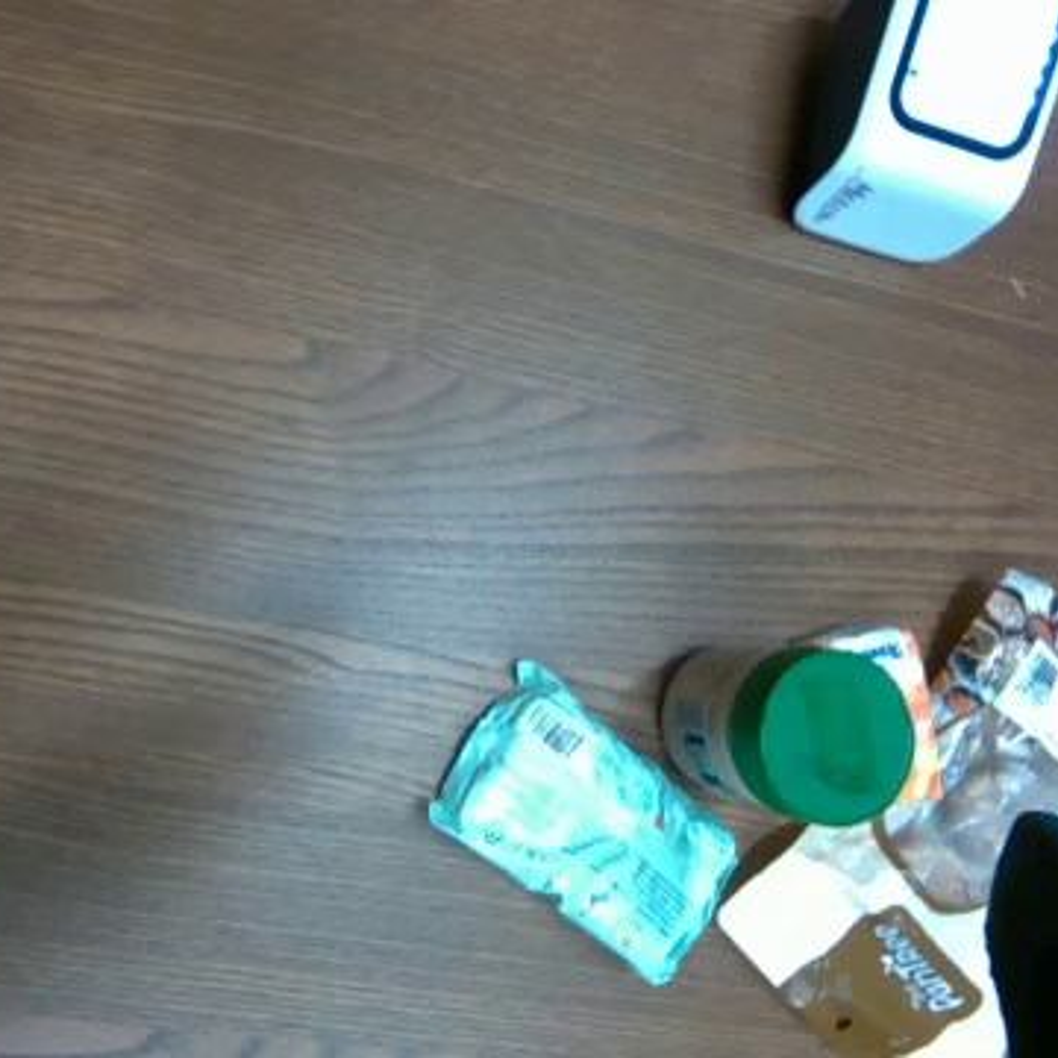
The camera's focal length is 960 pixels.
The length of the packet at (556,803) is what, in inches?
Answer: About 4.8 inches.
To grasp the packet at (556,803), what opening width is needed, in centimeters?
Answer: About 6.8 centimeters.
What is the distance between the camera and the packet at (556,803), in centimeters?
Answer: About 39.0 centimeters.
